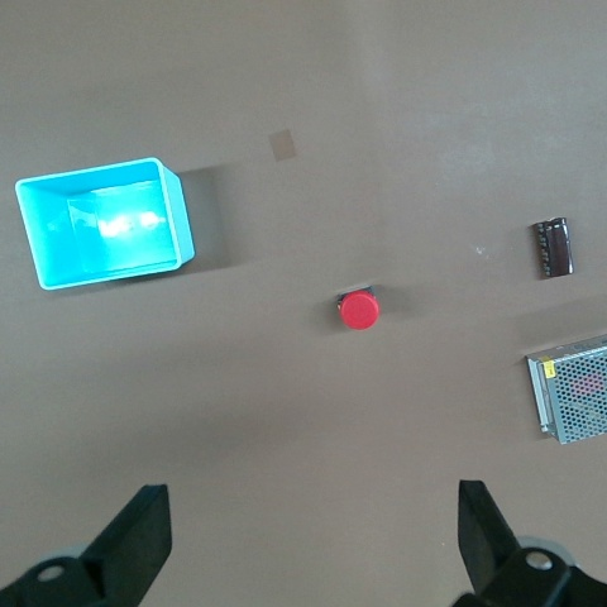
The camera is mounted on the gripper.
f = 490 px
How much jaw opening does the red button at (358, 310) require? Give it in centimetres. 4.2 cm wide.
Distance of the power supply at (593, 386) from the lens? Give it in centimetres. Maybe 54.1 cm.
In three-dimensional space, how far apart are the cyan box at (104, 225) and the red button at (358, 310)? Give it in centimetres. My estimate is 30.4 cm.
